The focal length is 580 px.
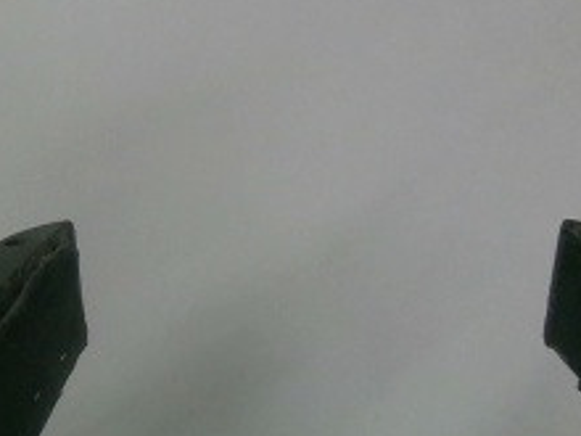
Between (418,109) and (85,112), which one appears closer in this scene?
(85,112)

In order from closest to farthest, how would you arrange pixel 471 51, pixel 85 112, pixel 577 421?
pixel 577 421 → pixel 85 112 → pixel 471 51

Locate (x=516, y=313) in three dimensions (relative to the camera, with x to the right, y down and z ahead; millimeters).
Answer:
(66, 28, 172)

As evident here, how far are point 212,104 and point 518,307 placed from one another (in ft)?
0.382

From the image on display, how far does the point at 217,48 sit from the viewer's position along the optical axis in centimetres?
21.0

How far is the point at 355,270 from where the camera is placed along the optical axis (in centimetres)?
16.9

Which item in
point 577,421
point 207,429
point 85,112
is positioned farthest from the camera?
point 85,112

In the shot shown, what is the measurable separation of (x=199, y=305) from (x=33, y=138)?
7.5cm

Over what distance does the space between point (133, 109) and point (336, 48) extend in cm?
8.4

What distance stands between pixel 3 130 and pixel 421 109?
0.469 feet

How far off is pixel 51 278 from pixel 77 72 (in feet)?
0.425

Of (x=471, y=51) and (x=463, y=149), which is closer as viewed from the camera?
(x=463, y=149)

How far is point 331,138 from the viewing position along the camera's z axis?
0.196m

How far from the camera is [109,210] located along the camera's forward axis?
6.45 inches

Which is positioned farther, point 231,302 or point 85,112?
point 85,112

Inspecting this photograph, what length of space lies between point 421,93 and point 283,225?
0.084 m

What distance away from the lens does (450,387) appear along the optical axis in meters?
0.155

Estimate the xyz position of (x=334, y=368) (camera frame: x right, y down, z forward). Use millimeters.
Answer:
(11, 39, 151)

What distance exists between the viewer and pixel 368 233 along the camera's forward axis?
0.582ft

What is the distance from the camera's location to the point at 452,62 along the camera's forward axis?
0.233m

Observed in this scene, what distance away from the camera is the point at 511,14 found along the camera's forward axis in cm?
25.9

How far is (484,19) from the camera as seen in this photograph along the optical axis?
0.830 ft

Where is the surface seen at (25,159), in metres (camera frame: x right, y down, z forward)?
(-0.080, -0.017, 0.167)
